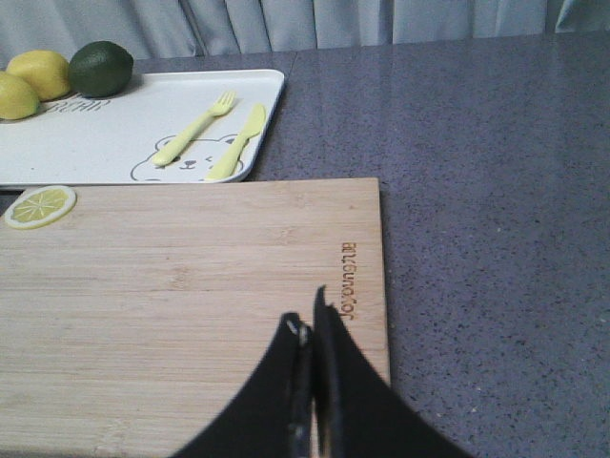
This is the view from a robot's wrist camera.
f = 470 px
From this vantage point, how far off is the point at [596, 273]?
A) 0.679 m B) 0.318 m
B
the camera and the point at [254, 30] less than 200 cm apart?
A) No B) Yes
B
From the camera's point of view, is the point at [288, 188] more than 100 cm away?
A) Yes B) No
B
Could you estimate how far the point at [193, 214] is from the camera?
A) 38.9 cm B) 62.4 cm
A
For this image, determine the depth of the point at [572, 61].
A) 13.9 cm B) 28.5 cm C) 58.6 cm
C
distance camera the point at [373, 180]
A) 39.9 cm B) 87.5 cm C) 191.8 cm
A
